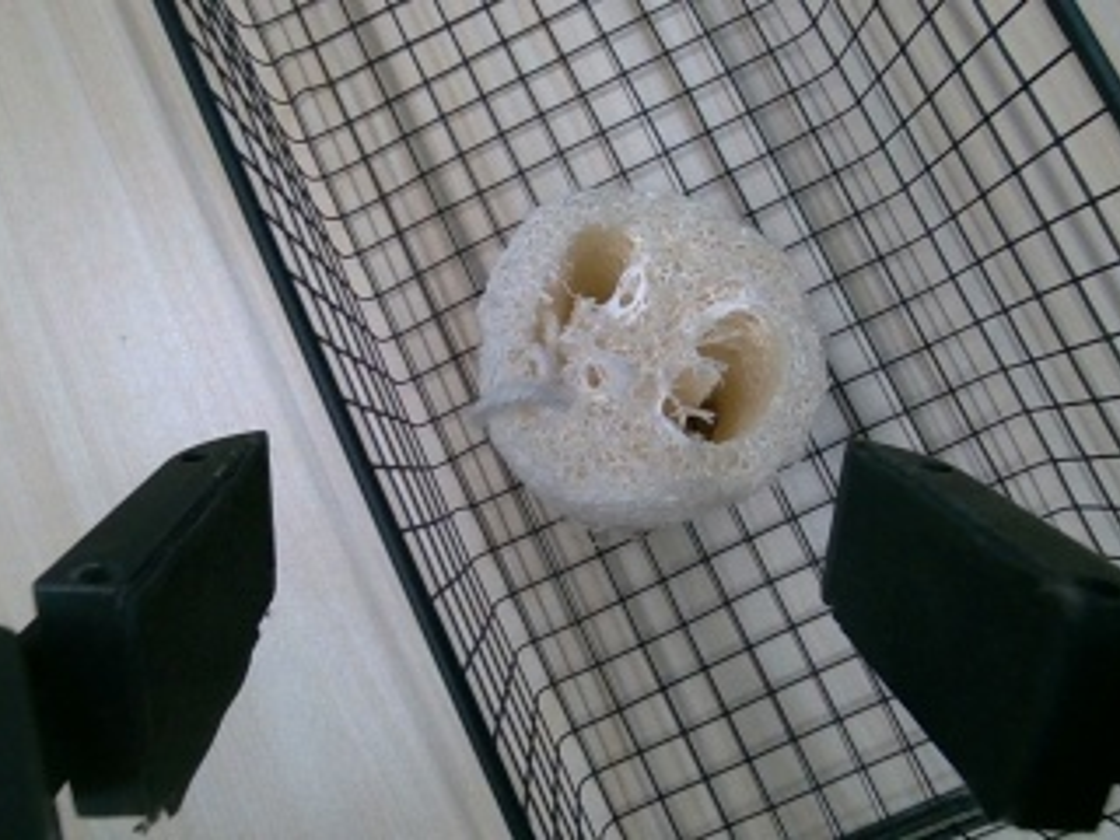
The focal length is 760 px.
In the real world, how wide is the pale loofah sponge, in cm? 6
Range to the pale loofah sponge, in cm? 13
